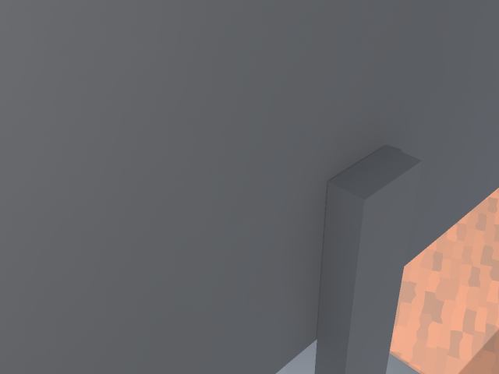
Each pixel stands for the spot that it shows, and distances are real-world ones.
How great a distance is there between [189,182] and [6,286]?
0.084 metres

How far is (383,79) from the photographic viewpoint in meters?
0.345

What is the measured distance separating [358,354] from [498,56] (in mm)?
234

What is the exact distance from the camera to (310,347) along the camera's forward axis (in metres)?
0.592

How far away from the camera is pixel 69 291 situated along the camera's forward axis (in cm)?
24.2

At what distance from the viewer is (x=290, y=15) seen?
268 mm

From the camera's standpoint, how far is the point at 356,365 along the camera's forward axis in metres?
0.418

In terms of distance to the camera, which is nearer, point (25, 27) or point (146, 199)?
point (25, 27)

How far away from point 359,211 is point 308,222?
3.1 cm

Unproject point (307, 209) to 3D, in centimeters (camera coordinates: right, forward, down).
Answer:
(3.2, 34.3, 1.3)

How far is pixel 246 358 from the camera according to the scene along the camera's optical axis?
1.188ft

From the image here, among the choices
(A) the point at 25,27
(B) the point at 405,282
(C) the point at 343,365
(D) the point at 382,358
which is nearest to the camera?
(A) the point at 25,27

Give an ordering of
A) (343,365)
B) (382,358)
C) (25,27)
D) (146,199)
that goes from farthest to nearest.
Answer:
(382,358) → (343,365) → (146,199) → (25,27)

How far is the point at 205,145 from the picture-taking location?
0.263 meters

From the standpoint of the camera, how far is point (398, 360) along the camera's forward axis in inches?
22.75

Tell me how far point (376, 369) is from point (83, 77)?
13.01 inches

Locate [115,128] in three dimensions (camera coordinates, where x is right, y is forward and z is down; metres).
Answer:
(-0.049, 0.225, -0.021)

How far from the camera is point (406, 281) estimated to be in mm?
679

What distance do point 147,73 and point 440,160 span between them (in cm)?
28.1

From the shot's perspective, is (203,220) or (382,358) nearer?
(203,220)

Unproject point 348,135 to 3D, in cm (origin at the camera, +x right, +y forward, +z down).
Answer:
(5.4, 34.2, -2.8)

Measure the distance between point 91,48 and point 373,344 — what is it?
0.992 ft

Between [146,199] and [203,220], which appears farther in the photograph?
[203,220]
